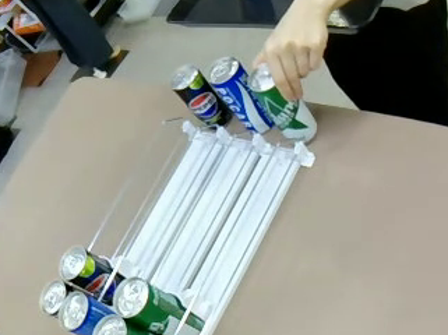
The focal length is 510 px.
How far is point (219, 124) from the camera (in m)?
0.829
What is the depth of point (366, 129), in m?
0.683
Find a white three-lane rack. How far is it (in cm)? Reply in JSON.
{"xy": [200, 224], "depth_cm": 76.1}
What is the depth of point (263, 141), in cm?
74.5
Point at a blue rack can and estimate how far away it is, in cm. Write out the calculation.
Position in the image: (83, 310)
Opposite edges: (73, 332), (94, 298)
Span in the image = sqrt((94 - 73)^2 + (332 - 298)^2) = 40 px
Physical span ≈ 5.1 cm
Depth = focal length * physical span / span in the image = 510 * 5.1 / 40 = 65.0 cm
